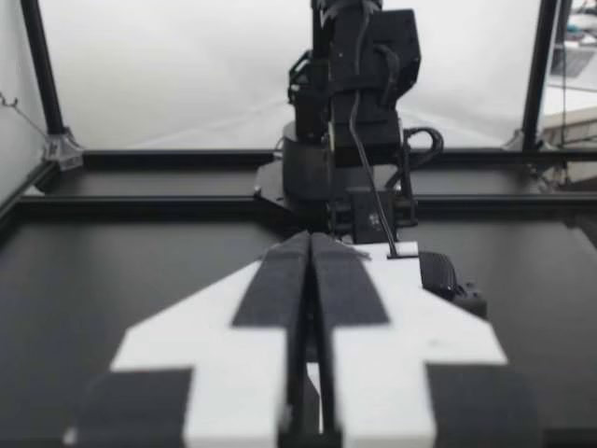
Prompt: What distance separates the surface at (430,64) from the camera?
Response: 0.922 m.

Prompt: how far away is the surface at (568,55) from the camera in this shot
Response: 1.357 m.

Prompt: For this image, determine the depth of the surface at (570,198).
Response: 0.746 m.

Prompt: Find the distance between the surface at (437,73) and the camera.
Response: 0.925 m.

